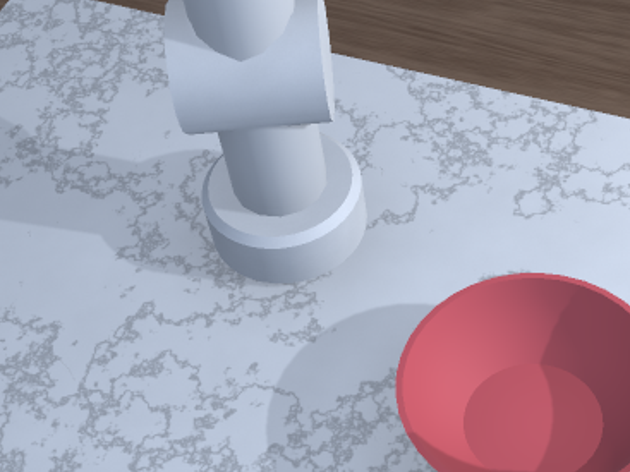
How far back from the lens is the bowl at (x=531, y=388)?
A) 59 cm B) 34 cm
A) 59 cm
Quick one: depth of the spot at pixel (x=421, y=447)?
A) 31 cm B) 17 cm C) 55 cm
C) 55 cm
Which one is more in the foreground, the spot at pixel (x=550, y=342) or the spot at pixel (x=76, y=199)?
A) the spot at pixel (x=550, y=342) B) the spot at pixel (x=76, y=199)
A) the spot at pixel (x=550, y=342)
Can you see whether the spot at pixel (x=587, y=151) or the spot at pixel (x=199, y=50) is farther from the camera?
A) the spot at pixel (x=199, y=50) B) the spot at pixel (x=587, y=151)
B) the spot at pixel (x=587, y=151)
